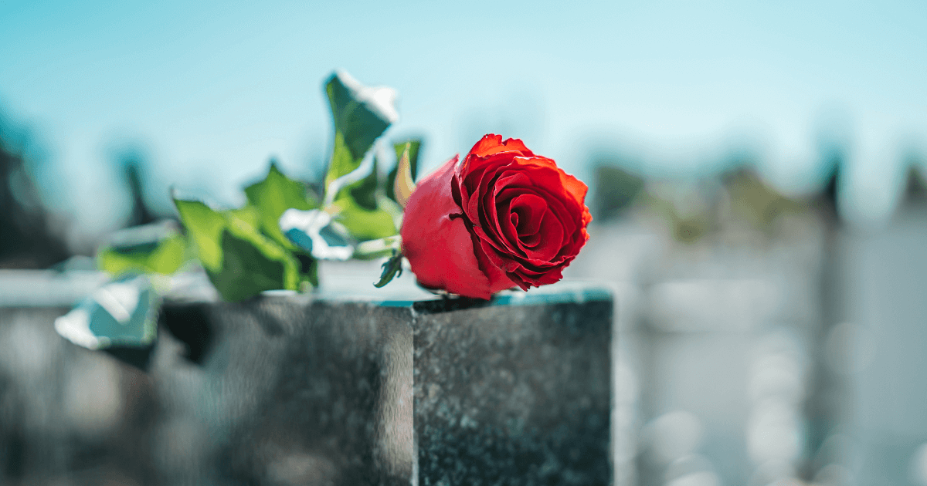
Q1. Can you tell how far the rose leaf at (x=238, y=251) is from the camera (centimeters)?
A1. 28.6

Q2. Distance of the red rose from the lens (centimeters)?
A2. 21.1

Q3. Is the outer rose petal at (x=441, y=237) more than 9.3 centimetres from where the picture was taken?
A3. yes

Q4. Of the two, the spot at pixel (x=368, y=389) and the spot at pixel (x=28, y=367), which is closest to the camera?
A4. spot at pixel (x=368, y=389)

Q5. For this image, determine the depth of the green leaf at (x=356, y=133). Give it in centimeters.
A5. 26.9

